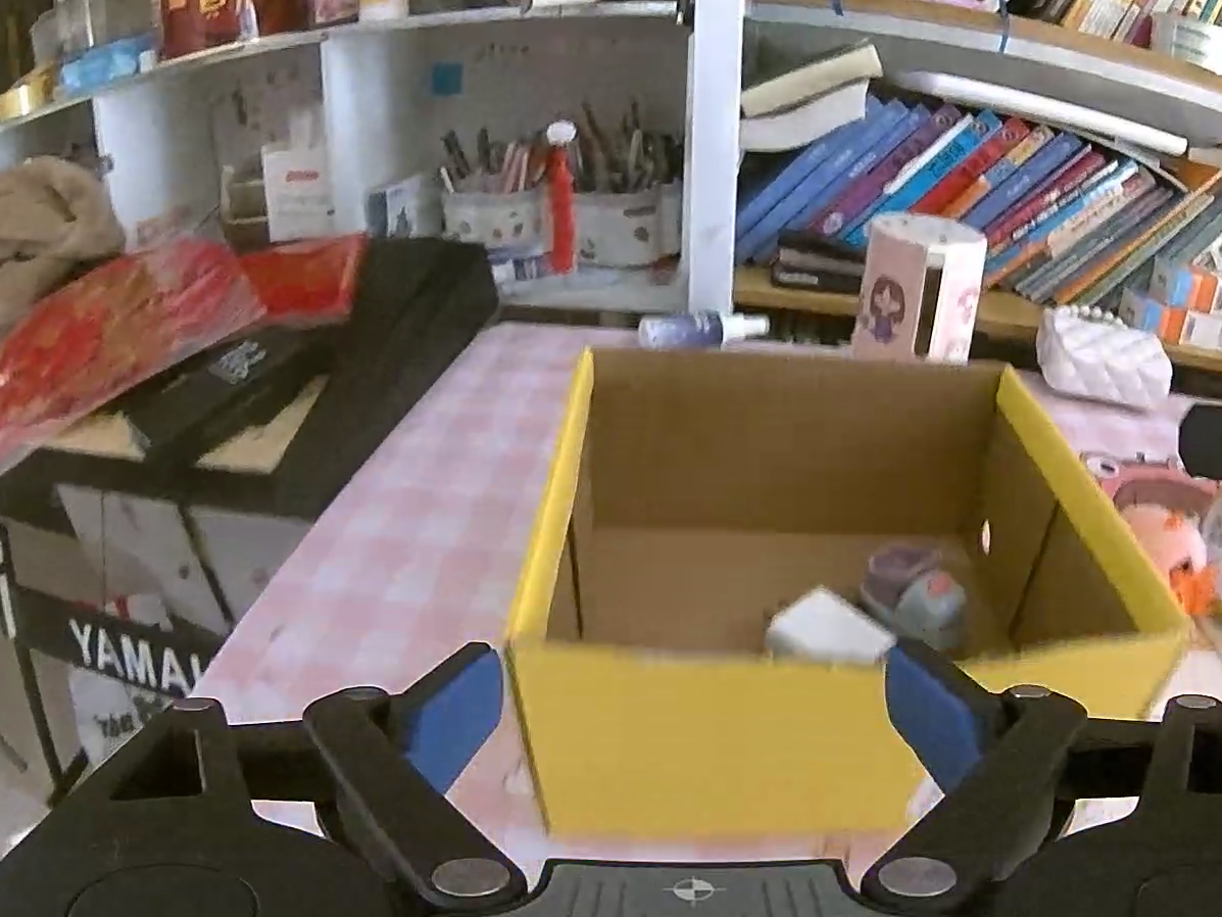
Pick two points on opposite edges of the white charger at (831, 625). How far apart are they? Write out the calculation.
Physical span ≈ 6.0 cm
Opposite edges: (772, 617), (893, 635)
Span in the image = sqrt((893 - 772)^2 + (635 - 617)^2) = 122 px
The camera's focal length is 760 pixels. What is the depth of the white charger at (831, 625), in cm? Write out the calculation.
Depth = focal length * physical span / span in the image = 760 * 6.0 / 122 = 37.4 cm
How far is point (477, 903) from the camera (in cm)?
5.7
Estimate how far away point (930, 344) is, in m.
0.48
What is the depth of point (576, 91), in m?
0.85
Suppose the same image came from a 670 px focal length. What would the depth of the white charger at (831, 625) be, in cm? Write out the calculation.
Depth = focal length * physical span / span in the image = 670 * 6.0 / 122 = 33.0 cm
